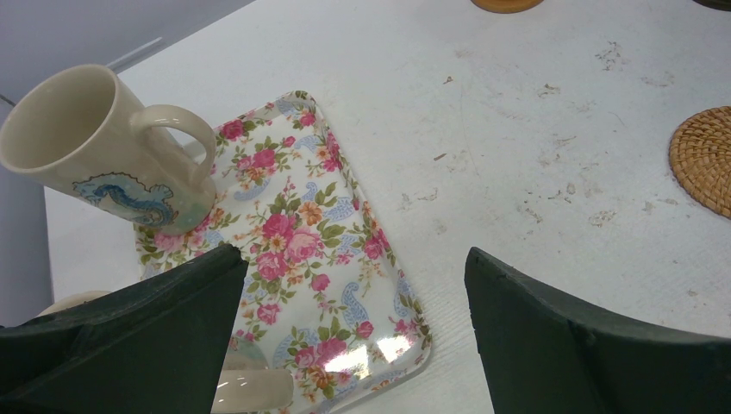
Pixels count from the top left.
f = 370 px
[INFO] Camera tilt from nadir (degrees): 28
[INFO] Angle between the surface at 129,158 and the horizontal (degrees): 86
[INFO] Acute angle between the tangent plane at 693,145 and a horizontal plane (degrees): 0
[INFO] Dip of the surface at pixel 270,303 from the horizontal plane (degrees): 1
